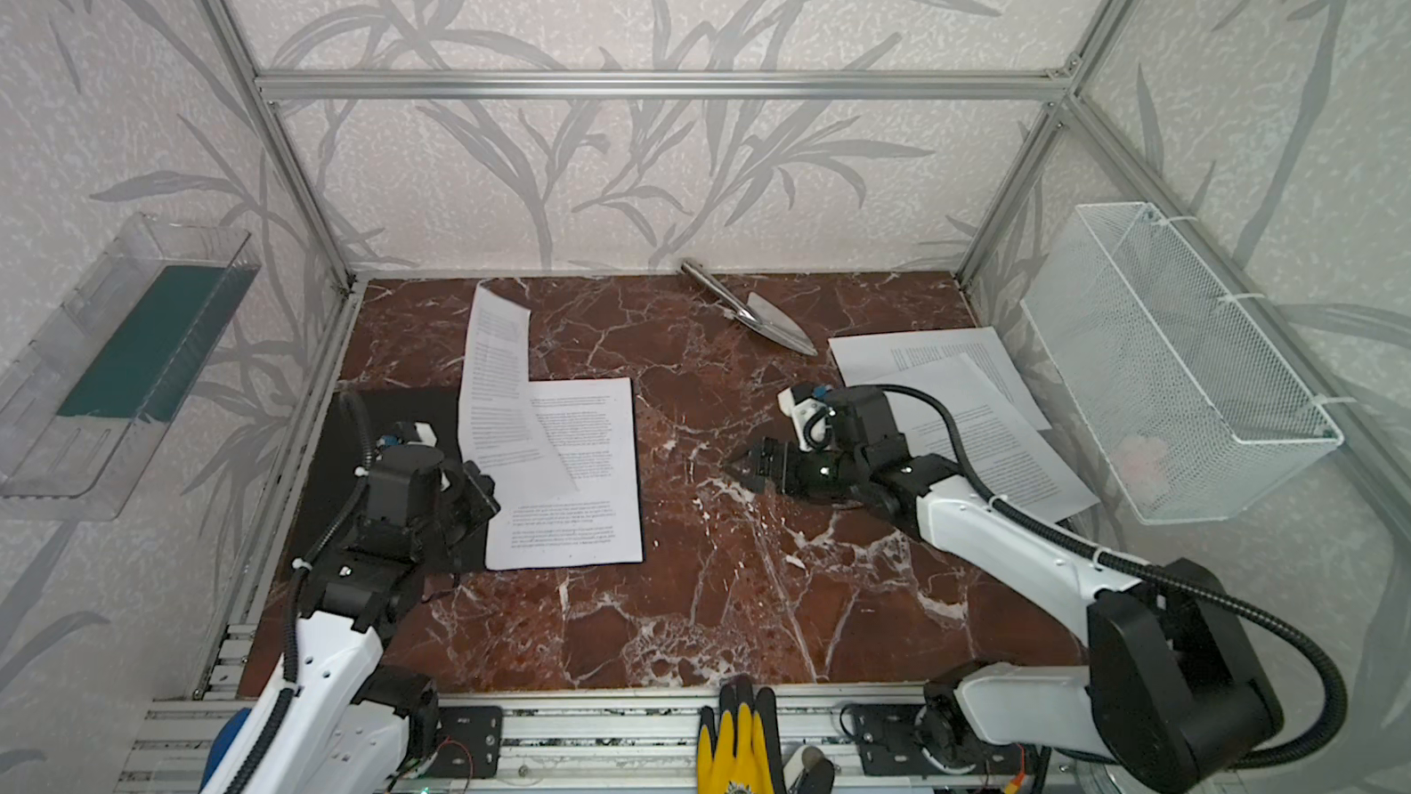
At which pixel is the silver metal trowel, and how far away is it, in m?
(761, 312), 1.168 m
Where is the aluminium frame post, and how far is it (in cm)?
(326, 239), 117.4 cm
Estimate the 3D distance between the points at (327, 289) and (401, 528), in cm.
79.0
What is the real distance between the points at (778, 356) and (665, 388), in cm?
20.8
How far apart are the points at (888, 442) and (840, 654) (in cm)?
31.5
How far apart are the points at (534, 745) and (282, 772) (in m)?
0.388
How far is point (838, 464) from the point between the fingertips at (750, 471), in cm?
14.5
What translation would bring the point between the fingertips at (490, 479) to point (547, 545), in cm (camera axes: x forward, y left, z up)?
8.9, -5.9, -11.0
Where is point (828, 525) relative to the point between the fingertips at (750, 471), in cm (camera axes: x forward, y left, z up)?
5.6, -12.1, -8.9
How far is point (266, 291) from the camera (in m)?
1.038
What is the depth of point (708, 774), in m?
0.722
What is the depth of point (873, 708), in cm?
77.5
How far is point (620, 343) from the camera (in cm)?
114.3
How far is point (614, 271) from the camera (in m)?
1.268
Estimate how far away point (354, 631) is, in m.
0.517
